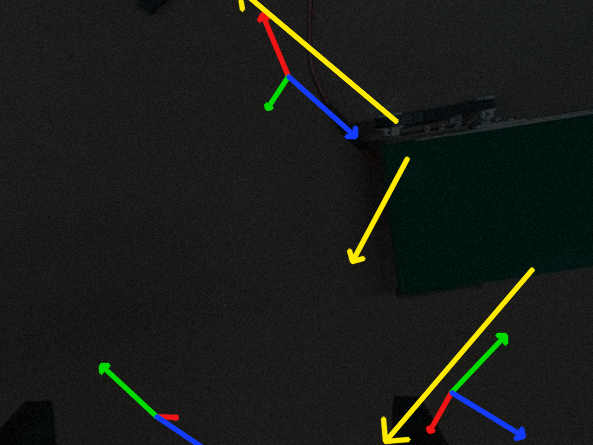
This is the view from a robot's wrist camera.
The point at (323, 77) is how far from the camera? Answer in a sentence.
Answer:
The point at (323, 77) sits about 58.6 centimetres away.
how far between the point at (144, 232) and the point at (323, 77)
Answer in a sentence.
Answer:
That's roughly 25.1 centimetres.
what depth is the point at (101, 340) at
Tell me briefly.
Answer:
63.8 centimetres from the camera.
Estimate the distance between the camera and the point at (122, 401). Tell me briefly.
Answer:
About 65.7 centimetres from the camera.
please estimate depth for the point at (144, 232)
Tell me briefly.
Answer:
Roughly 61.3 centimetres from the viewpoint.
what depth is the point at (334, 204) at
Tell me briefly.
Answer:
Roughly 61.7 centimetres.
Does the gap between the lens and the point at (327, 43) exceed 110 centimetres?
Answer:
no
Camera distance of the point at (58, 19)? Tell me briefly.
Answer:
Roughly 55.7 centimetres from the viewpoint.
